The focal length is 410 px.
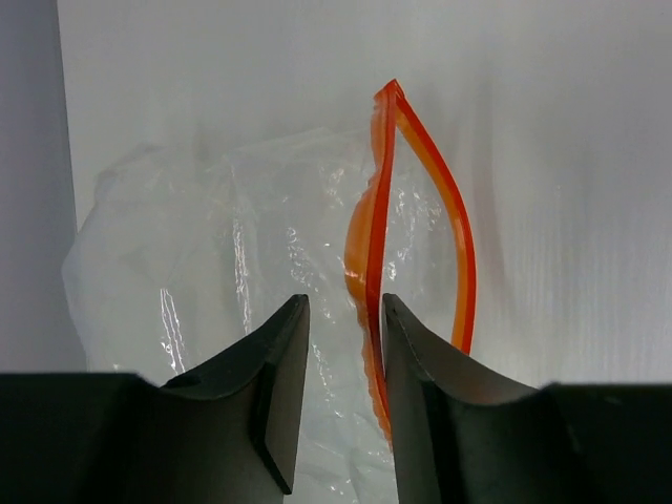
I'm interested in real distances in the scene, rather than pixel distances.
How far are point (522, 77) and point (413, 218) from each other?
10.5 cm

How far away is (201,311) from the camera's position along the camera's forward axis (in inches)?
14.46

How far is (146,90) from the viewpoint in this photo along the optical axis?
36.9 cm

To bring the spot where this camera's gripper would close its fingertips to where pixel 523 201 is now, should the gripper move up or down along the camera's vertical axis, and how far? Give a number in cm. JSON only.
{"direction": "up", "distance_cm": 5.0}

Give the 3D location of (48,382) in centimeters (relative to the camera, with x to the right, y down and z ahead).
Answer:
(-2.5, 1.1, 3.5)

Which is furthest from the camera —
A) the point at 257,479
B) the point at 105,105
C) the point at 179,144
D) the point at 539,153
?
the point at 105,105

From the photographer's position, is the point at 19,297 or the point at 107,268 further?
the point at 19,297

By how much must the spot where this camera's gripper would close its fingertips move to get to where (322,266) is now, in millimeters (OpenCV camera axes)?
(-15, -9, 158)

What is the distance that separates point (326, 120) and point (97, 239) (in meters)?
0.287

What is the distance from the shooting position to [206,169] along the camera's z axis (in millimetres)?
347

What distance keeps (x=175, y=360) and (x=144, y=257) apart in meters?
0.103

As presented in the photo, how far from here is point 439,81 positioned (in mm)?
257

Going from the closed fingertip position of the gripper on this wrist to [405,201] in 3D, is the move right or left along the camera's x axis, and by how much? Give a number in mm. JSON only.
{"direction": "right", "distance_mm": 42}

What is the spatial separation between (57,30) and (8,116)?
0.354 ft

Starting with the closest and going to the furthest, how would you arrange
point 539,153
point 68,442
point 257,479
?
1. point 68,442
2. point 257,479
3. point 539,153

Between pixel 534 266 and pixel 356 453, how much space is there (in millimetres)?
191

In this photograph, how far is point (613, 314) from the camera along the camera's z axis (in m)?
0.228

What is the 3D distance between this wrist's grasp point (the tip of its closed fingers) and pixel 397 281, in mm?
139

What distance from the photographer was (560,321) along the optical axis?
0.241 metres

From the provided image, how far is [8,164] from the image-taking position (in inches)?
17.19

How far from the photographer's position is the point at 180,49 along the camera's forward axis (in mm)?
347

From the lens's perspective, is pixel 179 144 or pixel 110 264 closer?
pixel 179 144

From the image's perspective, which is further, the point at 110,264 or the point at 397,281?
the point at 110,264

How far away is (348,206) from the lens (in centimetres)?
29.3

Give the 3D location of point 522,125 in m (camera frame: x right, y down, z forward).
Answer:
(0.106, -0.075, 0.239)

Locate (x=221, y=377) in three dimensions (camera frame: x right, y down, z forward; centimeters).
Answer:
(-2.2, 2.3, 7.6)

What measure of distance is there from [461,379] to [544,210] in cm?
19.5
